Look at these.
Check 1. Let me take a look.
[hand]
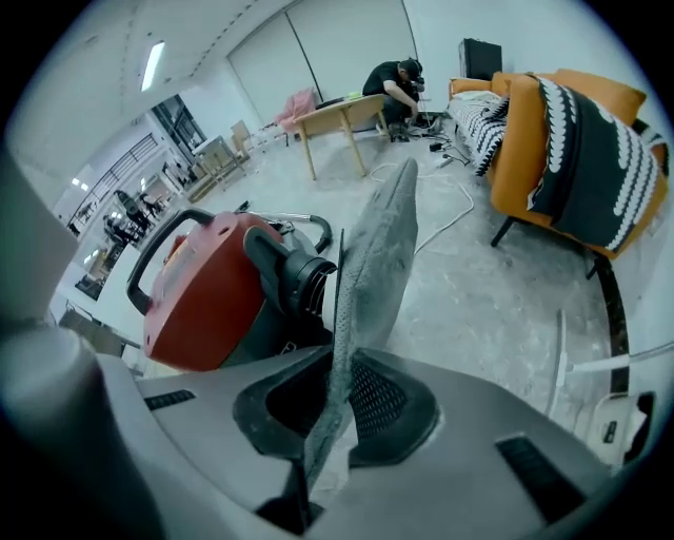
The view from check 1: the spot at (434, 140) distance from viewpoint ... 103.9 cm.
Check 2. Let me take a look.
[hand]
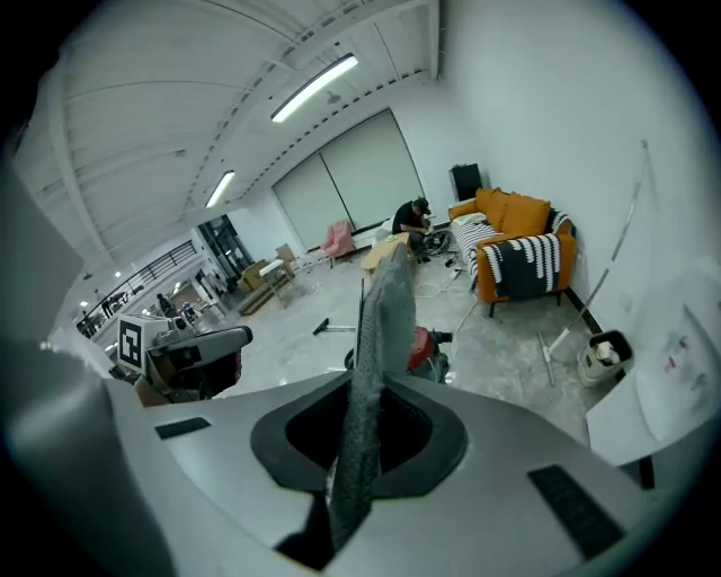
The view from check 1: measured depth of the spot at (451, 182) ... 69.2 cm.
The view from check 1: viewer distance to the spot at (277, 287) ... 12.6 cm.
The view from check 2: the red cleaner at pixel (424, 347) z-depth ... 70.7 cm.
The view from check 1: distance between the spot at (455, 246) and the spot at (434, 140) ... 125.8 cm.
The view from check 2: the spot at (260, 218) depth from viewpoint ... 456.5 cm.
